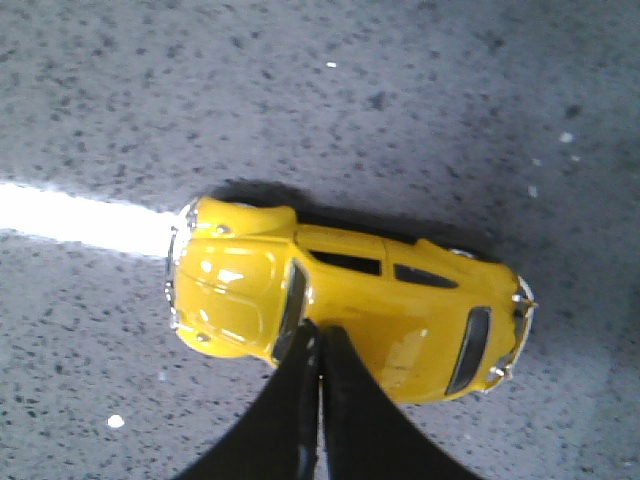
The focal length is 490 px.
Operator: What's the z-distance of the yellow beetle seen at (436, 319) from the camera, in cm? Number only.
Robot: 12.8
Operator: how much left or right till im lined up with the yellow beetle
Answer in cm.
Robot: right by 2.9
